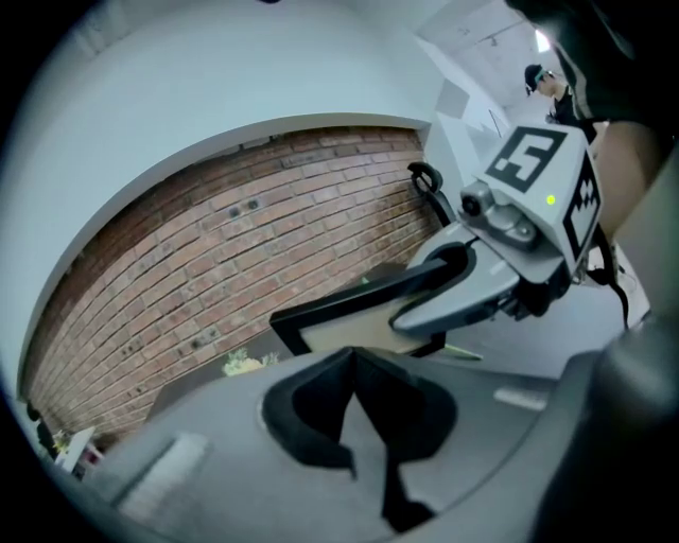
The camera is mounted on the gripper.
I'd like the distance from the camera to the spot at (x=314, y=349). The camera is 5.5 inches from the spot at (x=314, y=349).
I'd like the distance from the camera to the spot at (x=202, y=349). The camera is 18.8 inches from the spot at (x=202, y=349).
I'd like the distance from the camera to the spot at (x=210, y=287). The camera is 19.3 inches from the spot at (x=210, y=287).
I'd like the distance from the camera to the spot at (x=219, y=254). The camera is 19.4 inches from the spot at (x=219, y=254).
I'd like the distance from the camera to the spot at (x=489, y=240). The camera is 3.6 inches from the spot at (x=489, y=240).
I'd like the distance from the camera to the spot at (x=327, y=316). The camera is 5.0 inches from the spot at (x=327, y=316).
